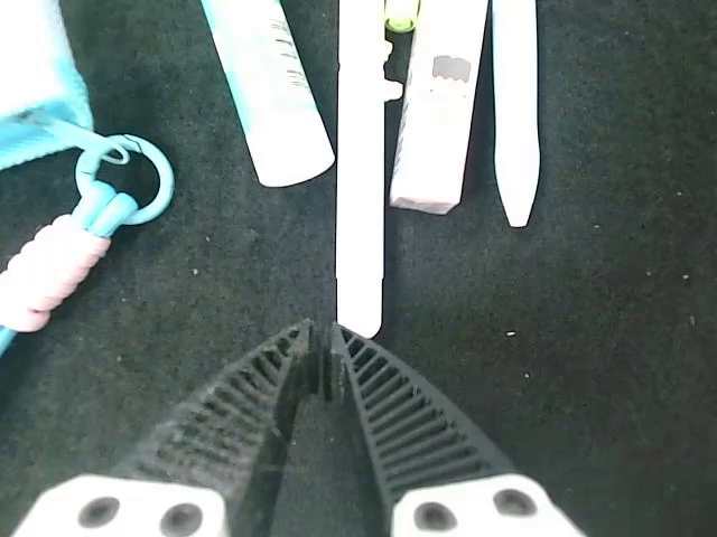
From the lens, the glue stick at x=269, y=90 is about 13.6 cm away.
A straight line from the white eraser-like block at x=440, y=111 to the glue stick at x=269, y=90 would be 4.6 cm long.
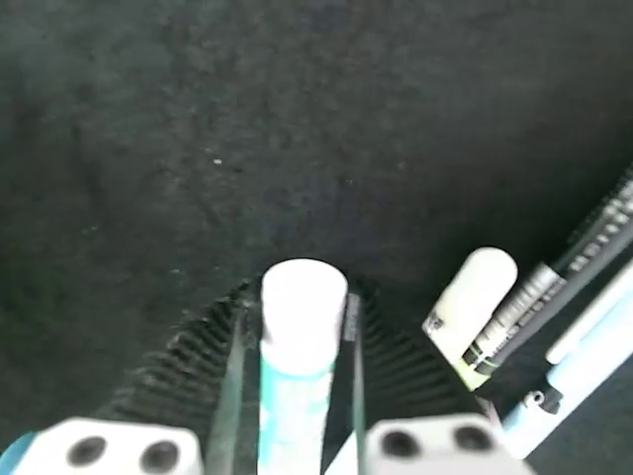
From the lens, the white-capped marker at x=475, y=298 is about 11.2 cm away.
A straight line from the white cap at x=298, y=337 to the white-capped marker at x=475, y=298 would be 4.5 cm long.
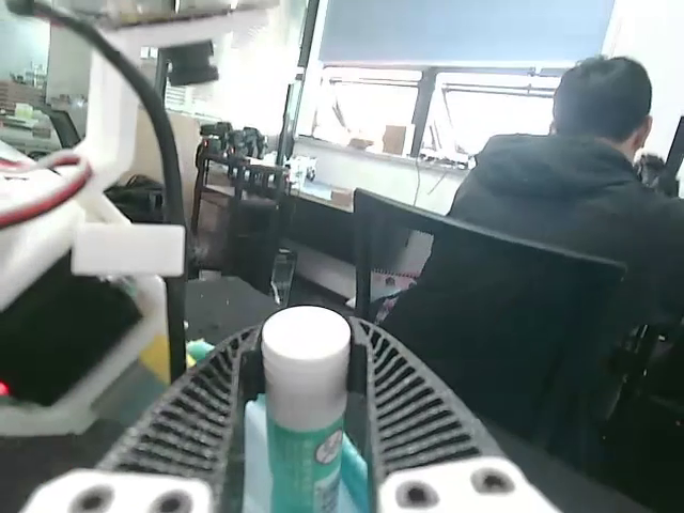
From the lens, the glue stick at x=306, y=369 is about 10.9 cm away.
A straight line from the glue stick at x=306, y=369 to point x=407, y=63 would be 270.7 cm long.
